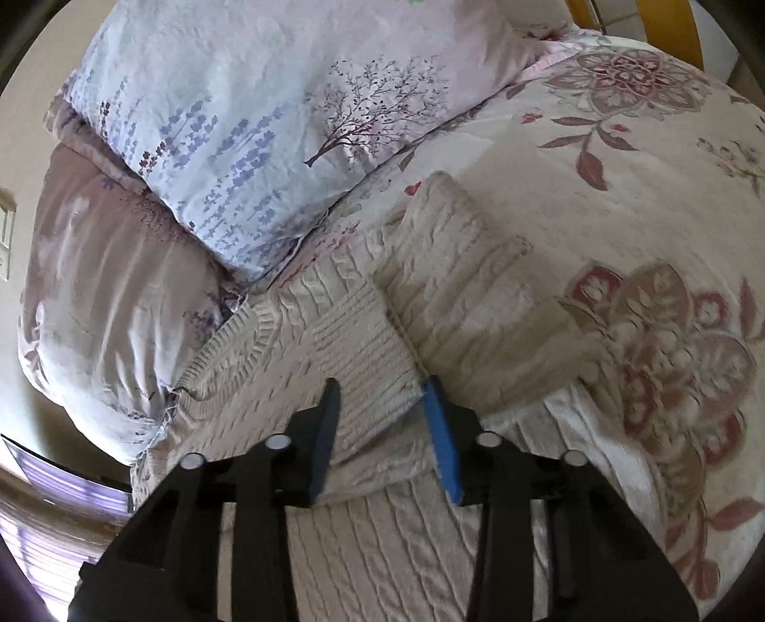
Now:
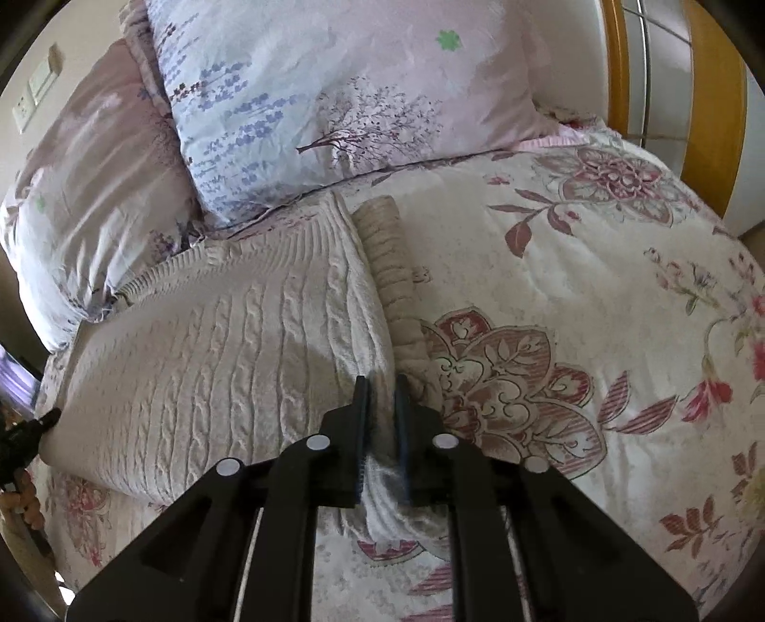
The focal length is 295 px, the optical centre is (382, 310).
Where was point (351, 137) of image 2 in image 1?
[359, 127]
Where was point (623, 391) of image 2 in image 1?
[748, 297]
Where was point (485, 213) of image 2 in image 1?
[542, 155]
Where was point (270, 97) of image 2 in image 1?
[251, 121]
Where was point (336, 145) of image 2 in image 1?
[345, 142]
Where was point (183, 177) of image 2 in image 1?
[192, 244]
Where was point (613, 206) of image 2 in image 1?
[645, 106]
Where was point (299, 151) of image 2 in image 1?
[309, 164]
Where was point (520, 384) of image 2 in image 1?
[673, 328]
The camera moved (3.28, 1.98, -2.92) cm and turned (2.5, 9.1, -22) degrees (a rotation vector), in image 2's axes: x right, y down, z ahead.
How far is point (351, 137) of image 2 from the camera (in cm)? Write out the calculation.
In image 1: (359, 127)
Lens distortion: too large to triangulate
Estimated depth ≈ 24.0 cm
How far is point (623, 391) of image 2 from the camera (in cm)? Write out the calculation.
In image 1: (748, 297)
Lens distortion: too large to triangulate
Estimated depth ≈ 10.2 cm
